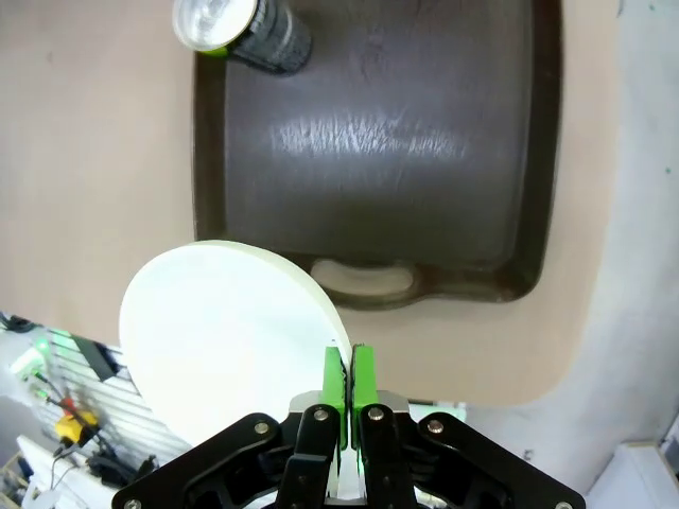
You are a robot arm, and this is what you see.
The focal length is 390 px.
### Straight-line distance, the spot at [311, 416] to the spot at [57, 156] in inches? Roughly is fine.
17 in

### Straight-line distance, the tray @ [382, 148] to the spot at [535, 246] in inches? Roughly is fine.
6 in

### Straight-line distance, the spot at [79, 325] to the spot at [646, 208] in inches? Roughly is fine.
62 in

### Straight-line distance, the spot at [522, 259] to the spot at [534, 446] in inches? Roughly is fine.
62 in

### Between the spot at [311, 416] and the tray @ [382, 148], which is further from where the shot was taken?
the tray @ [382, 148]

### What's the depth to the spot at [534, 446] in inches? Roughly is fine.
57 in

